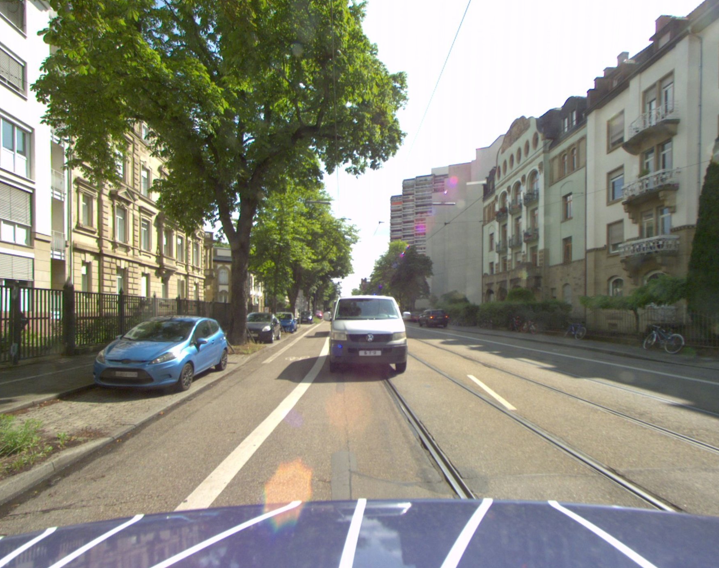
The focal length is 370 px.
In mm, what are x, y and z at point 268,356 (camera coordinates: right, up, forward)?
(-3393, -2746, 13675)

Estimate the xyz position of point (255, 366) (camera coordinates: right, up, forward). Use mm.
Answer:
(-3278, -2614, 11537)

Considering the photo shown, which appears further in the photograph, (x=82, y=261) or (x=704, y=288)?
(x=82, y=261)

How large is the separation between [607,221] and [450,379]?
23.4m

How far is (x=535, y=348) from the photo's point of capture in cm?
1620

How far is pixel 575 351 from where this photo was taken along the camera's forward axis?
603 inches

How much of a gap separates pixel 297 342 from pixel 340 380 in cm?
1114

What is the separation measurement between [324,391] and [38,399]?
199 inches

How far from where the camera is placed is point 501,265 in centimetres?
4102

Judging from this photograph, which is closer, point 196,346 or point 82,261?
point 196,346

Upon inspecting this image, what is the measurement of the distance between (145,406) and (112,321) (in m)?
8.40

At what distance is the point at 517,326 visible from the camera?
24.9 metres

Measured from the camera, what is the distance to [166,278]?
1201 inches

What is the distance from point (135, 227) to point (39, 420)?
23.1m

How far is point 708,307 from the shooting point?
40.9 feet

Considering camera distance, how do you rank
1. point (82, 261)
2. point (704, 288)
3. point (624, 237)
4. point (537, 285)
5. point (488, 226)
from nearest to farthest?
point (704, 288)
point (82, 261)
point (624, 237)
point (537, 285)
point (488, 226)

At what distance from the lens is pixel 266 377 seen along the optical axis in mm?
9380

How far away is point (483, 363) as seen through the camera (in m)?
11.3

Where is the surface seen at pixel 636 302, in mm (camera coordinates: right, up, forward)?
(12003, -865, 15959)

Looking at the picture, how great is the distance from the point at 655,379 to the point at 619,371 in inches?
52.5

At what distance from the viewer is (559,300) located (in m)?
30.4

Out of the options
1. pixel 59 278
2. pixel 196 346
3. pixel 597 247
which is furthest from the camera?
pixel 597 247

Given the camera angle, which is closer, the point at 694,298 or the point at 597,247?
the point at 694,298
